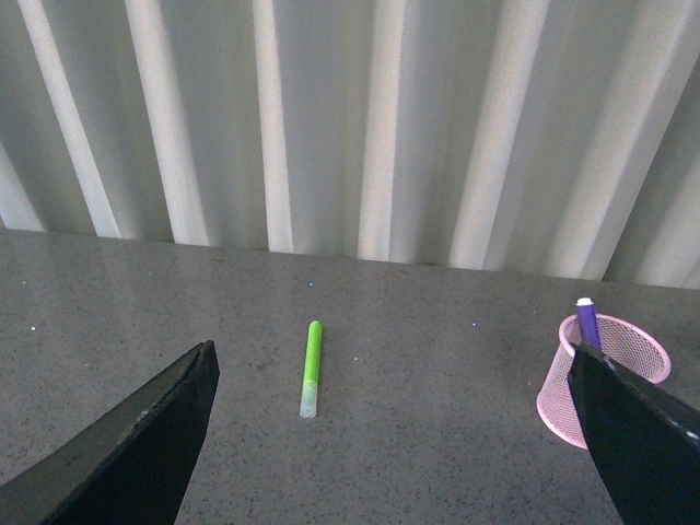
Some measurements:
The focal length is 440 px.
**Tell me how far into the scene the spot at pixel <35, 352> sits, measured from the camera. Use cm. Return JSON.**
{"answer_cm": 48}

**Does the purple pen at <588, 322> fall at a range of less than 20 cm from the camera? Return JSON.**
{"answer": false}

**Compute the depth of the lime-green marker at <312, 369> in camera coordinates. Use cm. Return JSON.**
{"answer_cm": 47}

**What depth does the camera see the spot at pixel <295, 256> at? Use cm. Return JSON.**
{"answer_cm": 70}

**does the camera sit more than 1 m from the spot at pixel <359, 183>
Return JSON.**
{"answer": false}

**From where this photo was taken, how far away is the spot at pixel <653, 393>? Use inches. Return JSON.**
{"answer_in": 3}

